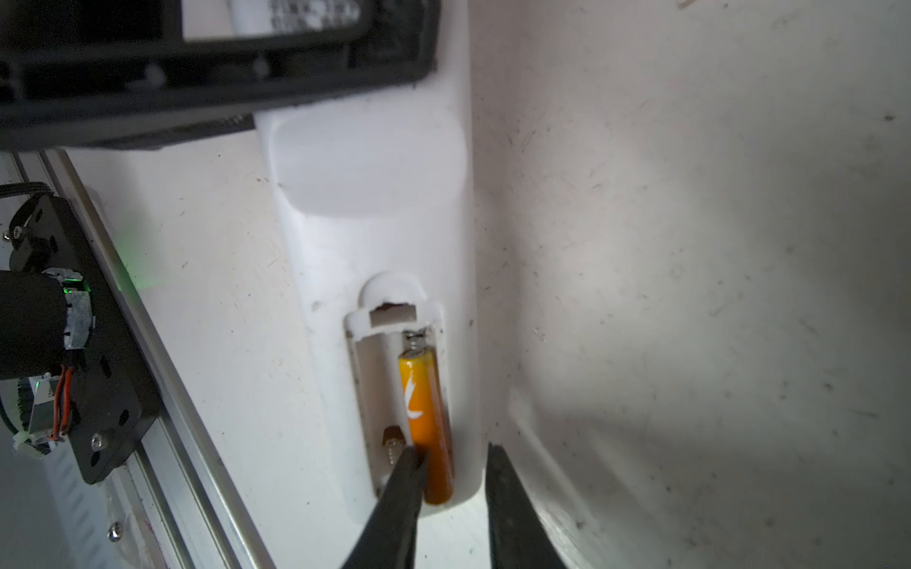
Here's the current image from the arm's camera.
Would the spring at x=414, y=339 be too far away for the gripper fingertips to reach if they can move at most 0.6 in in a straight line? -> yes
Assuming the fingertips can cover 2 in in a straight line, is the seated battery at x=423, y=409 too far for them to reach? -> no
